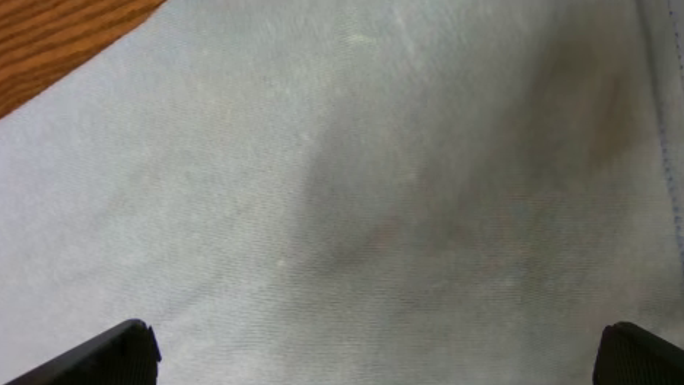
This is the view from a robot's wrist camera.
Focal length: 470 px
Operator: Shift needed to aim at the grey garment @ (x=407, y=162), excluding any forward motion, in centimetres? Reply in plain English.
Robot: To point right at the grey garment @ (x=407, y=162), I need to shift 0.9 centimeters right and 1.4 centimeters up.
